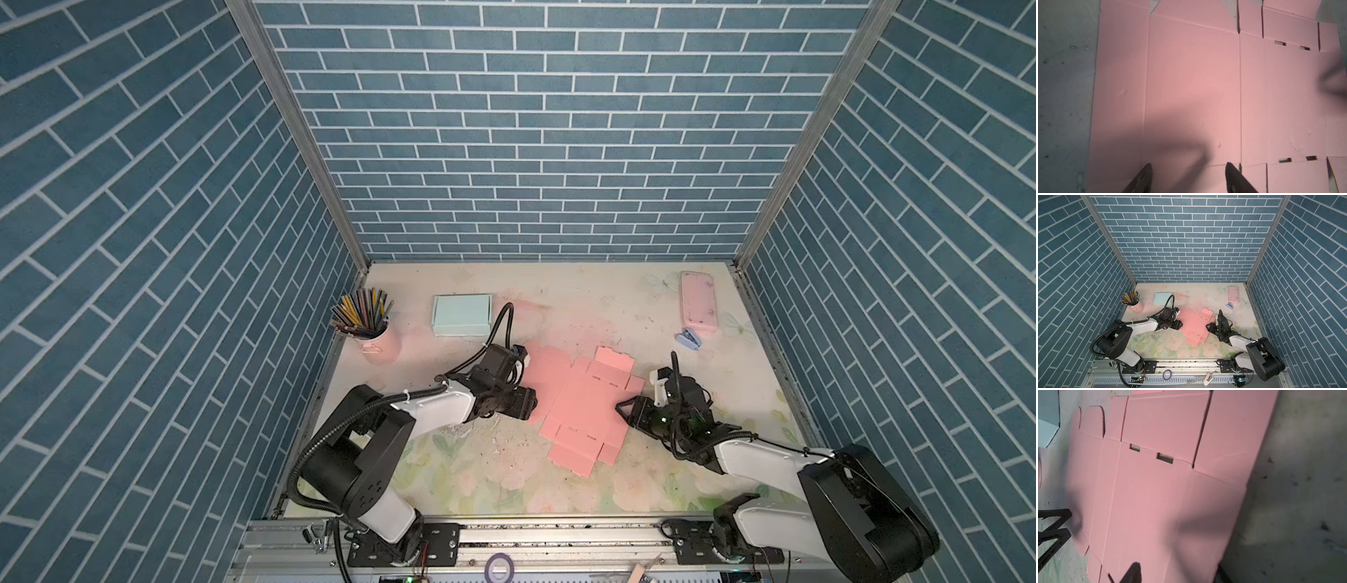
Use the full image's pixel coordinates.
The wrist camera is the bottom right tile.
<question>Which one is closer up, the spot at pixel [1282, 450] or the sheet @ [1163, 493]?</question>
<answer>the spot at pixel [1282, 450]</answer>
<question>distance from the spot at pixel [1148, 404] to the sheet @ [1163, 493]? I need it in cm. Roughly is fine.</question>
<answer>7 centimeters</answer>
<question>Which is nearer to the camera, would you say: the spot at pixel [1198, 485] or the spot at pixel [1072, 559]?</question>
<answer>the spot at pixel [1198, 485]</answer>
